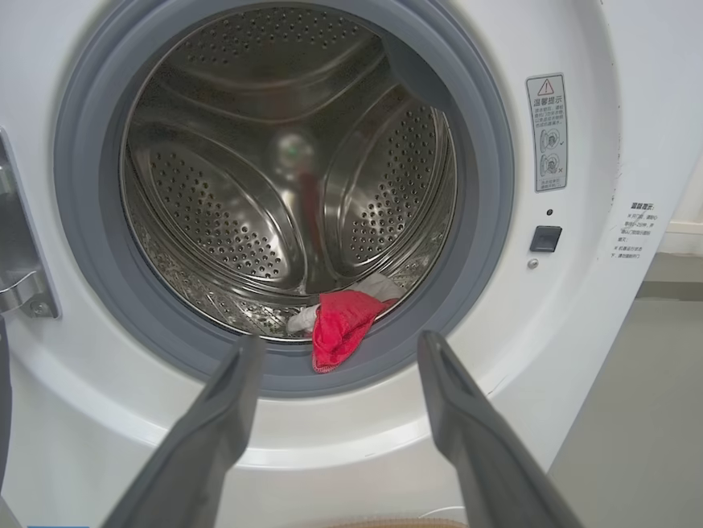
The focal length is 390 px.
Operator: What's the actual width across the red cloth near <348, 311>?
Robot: 5.3 centimetres
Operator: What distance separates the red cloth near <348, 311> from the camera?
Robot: 42.4 centimetres
